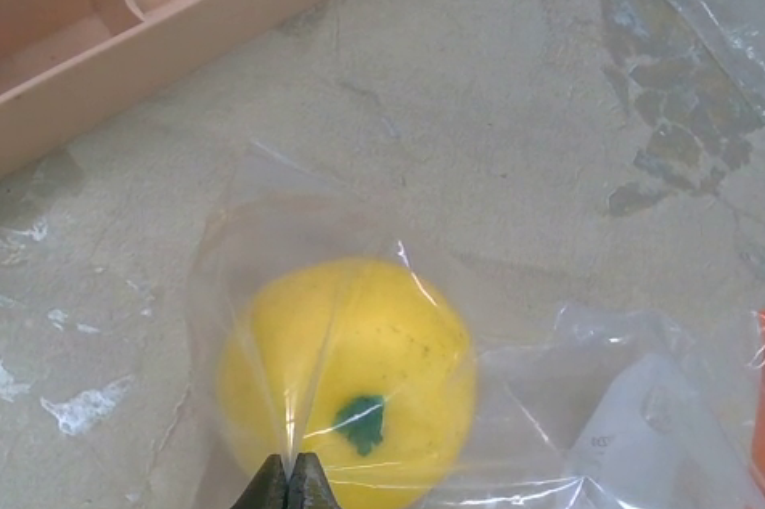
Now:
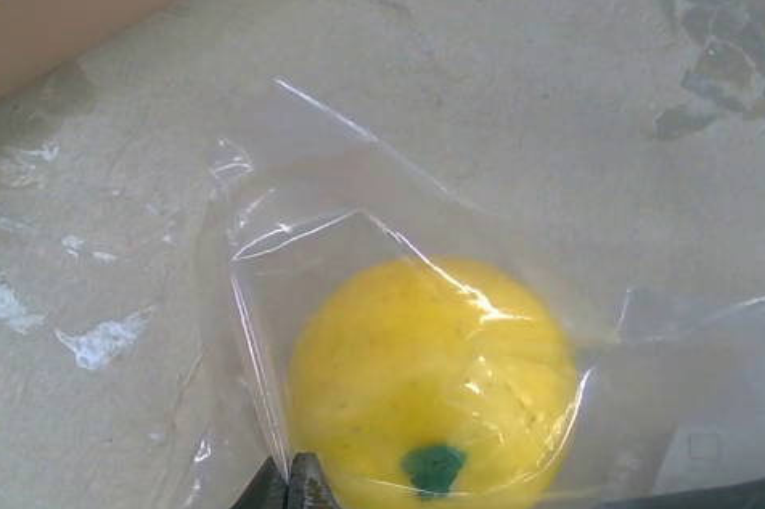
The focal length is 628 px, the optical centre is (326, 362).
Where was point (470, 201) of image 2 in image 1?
[431, 275]
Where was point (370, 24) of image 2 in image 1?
[341, 110]
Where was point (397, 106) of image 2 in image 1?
[365, 187]
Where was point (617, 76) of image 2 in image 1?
[573, 156]
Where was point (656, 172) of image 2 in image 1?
[609, 246]
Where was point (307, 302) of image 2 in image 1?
hidden
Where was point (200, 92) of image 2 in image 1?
[180, 175]
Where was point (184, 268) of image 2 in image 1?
[161, 340]
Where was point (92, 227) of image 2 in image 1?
[76, 301]
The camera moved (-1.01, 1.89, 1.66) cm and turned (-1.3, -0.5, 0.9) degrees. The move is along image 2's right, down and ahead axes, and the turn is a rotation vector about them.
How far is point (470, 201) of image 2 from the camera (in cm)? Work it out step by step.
Match in image 1: (431, 275)
Lens distortion: small
Corrected for the turn = (431, 275) rotated by (1.3, 0.5, -0.9) degrees = (436, 259)
Parallax in y = 259 - 201 = 58 px
Pixels from centre = 259 - 362 = -103 px
Depth = (focal length · move down - pixels from centre · move ahead) / parallax = (628 · 1.89 - (-103) · 1.66) / 58 = (1186.92 - (-170.98)) / 58 = 1357.9 / 58 = 23.4 cm
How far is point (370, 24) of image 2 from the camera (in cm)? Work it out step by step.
Match in image 1: (341, 110)
Lens distortion: small
Corrected for the turn = (341, 110) rotated by (1.3, 0.5, -0.9) degrees = (343, 93)
Parallax in y = 93 - 24 = 69 px
Pixels from centre = 93 - 362 = -269 px
Depth = (focal length · move down - pixels from centre · move ahead) / parallax = (628 · 1.89 - (-269) · 1.66) / 69 = (1186.92 - (-446.54)) / 69 = 1633.46 / 69 = 23.7 cm
